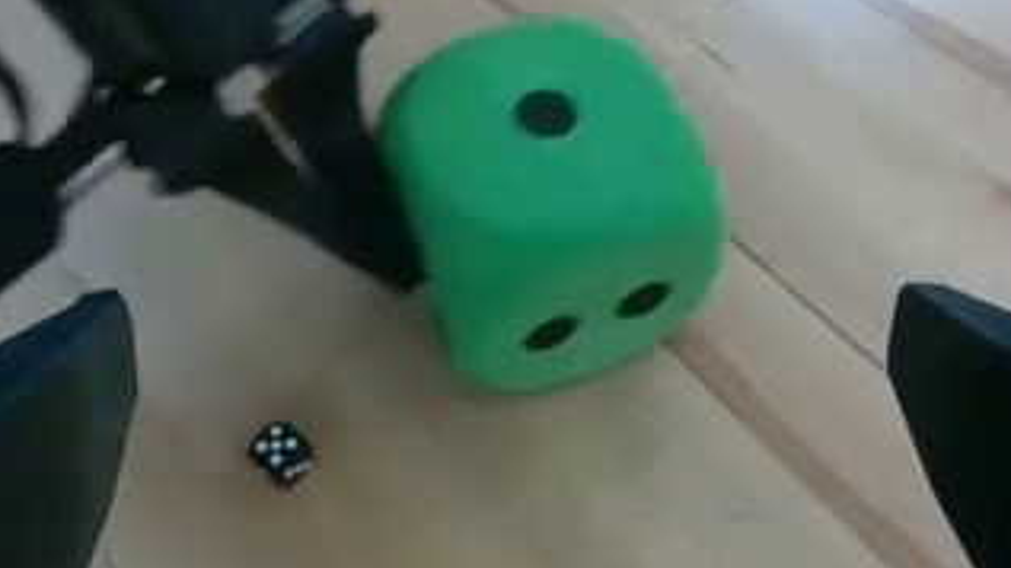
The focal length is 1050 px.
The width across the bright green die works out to 7.7 cm.
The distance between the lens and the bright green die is 26.9 cm.
